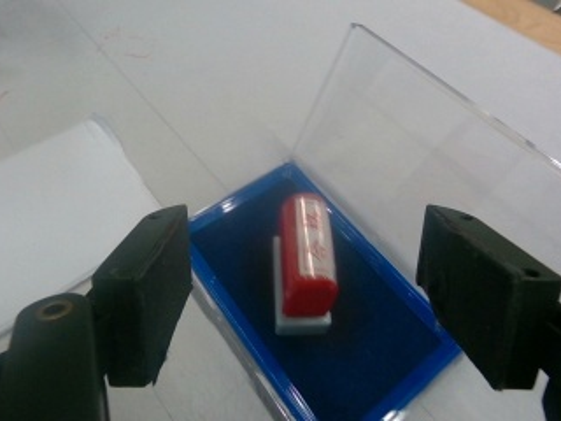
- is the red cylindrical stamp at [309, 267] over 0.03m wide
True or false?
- False
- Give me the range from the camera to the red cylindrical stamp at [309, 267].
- The camera is 0.134m from the red cylindrical stamp at [309, 267].
